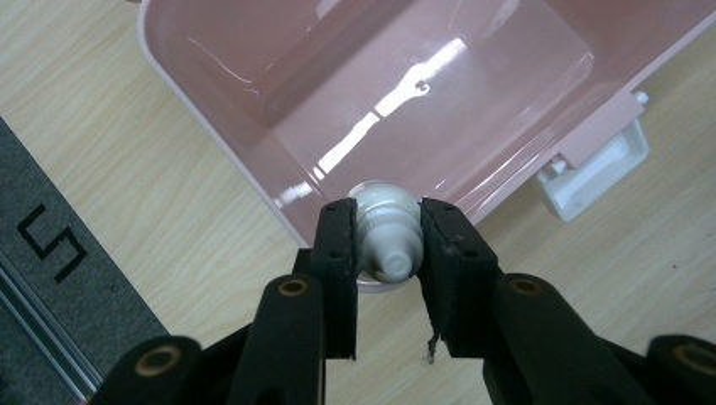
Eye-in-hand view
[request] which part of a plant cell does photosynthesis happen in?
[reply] the chloroplasts
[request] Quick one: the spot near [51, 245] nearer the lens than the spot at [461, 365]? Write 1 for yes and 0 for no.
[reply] 0
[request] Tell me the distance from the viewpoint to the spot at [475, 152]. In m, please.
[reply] Around 0.257 metres.
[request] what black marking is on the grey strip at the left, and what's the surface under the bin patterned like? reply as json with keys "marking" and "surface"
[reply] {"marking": "an angular shape like a 5 or s", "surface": "light wood grain"}
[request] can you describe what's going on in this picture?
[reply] a black two-fingered gripper is holding a small white object over the edge of a shiny pink plastic container. the container sits on a pale wood-look surface and has a white latch on its side. there's a dark grey area with a black marking over on the left.
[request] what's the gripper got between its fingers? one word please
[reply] bottle
